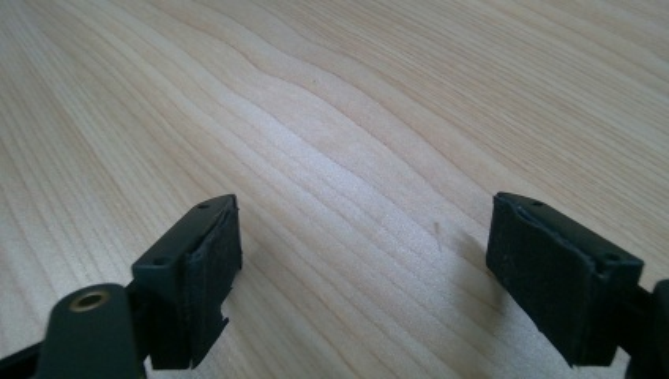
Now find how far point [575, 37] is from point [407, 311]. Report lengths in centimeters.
14.9
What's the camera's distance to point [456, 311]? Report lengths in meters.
0.097
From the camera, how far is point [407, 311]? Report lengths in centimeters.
9.7
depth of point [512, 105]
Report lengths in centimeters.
13.5
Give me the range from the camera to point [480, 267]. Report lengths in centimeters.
10.3
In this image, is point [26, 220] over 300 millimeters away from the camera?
No
